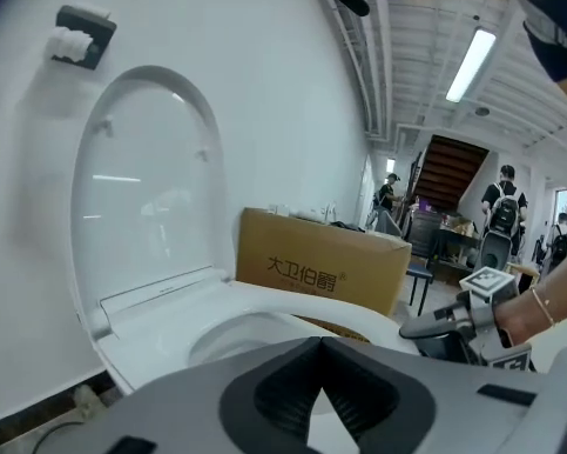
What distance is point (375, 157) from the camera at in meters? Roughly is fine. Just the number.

4.3

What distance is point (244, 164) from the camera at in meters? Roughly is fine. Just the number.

0.9

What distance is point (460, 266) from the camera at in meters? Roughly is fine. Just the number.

2.0

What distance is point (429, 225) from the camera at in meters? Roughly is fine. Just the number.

2.5

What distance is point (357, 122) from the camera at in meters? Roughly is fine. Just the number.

2.5

